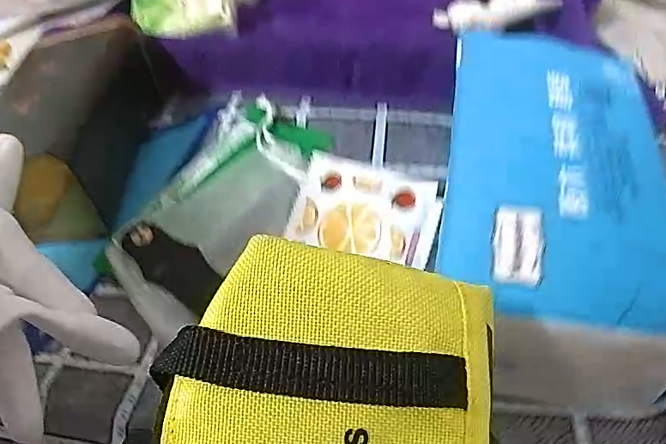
1. Which direction should the white glove @ 7,281 be pushed, away from the camera or toward the camera, so it ends up the same distance from the lens as the black strap @ 378,378?
Toward the camera
2. If each had a box made to fit it snugly and you swapped their boxes, which would not fit in its new box, the black strap @ 378,378 or the blue tissue pack @ 560,211?
The blue tissue pack
3. If the white glove @ 7,281 were pushed a little toward the right edge of the frame, would it get farther from the centre?
No
4. Would a sleeve tailored to the black strap @ 378,378 be too loose on the blue tissue pack @ 560,211?
No
5. If a line-scan sensor read this frame column by column starting from the right edge, which would it capture first, the black strap @ 378,378 or the blue tissue pack @ 560,211?
The blue tissue pack
6. If a robot sorting these two by position mixed up its rule and ordered them left-to-right instead of right-to-left, which comes first, the blue tissue pack @ 560,211 or the black strap @ 378,378?
The black strap
